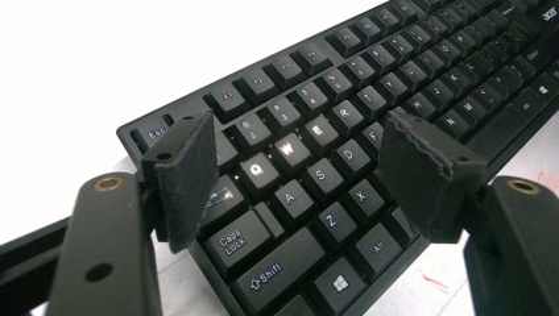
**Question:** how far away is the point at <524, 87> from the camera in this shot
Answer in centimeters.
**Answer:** Roughly 18.8 cm from the viewpoint.

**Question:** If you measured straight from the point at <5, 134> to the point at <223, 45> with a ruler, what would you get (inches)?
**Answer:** That's roughly 4.8 in.

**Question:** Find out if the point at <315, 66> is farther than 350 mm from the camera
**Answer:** No.

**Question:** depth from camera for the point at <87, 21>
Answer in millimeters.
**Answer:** I'd estimate 173 mm.

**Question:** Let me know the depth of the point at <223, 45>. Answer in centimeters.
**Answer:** 18.2 cm.

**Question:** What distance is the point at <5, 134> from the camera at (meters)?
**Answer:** Its depth is about 0.136 m.

